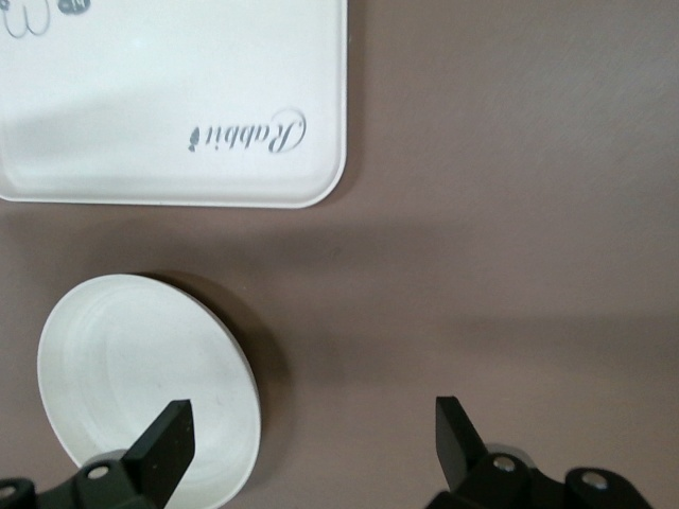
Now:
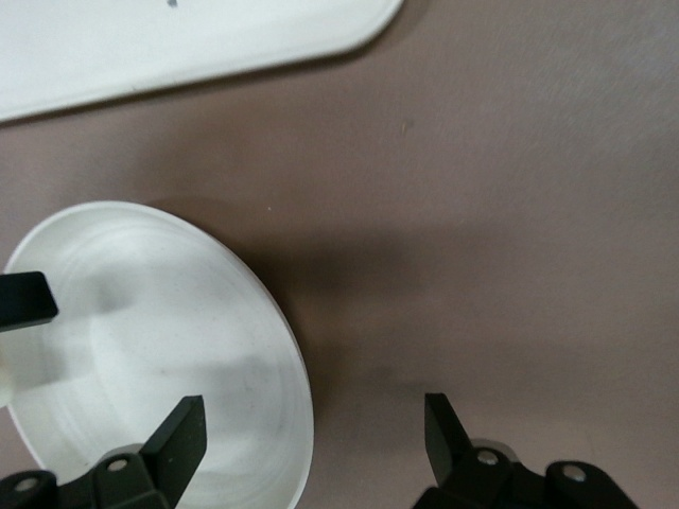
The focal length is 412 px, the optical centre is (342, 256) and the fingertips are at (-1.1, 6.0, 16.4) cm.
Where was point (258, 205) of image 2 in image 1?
[235, 282]
